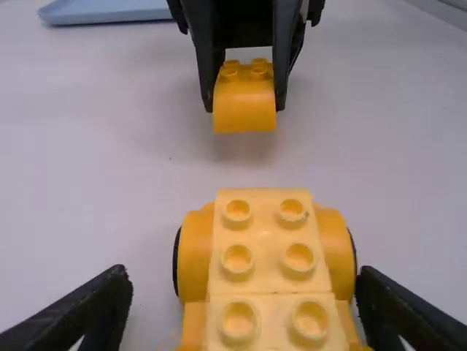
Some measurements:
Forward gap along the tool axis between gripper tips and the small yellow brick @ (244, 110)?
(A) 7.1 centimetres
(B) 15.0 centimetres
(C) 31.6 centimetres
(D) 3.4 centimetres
(A) 7.1 centimetres
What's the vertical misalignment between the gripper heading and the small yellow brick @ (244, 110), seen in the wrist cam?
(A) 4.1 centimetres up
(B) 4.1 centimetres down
(A) 4.1 centimetres up
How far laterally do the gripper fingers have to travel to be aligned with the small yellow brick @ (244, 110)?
0.2 centimetres to the right
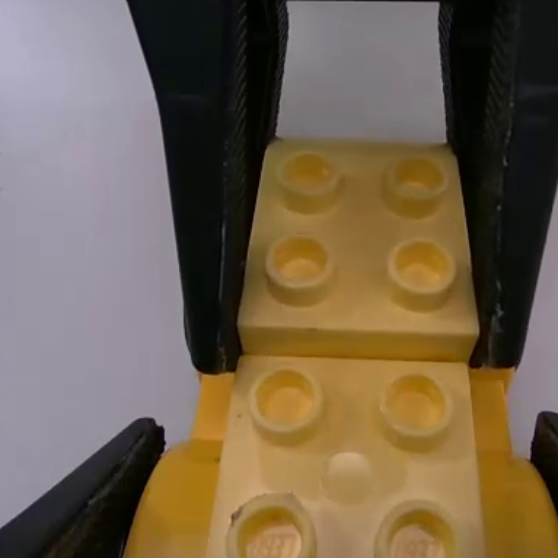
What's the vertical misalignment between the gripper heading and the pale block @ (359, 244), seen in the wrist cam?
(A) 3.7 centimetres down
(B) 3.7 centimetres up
(B) 3.7 centimetres up
